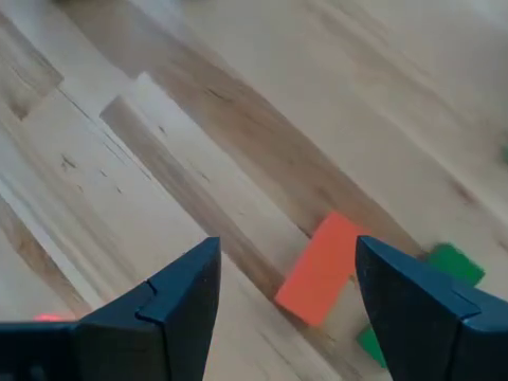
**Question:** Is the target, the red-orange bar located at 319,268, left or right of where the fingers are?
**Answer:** right

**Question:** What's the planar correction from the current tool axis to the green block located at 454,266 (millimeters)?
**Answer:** right by 98 mm / down by 51 mm

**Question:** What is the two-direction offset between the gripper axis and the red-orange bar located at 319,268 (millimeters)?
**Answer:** right by 23 mm / down by 55 mm

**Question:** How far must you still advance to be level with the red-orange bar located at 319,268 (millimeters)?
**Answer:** 72 mm

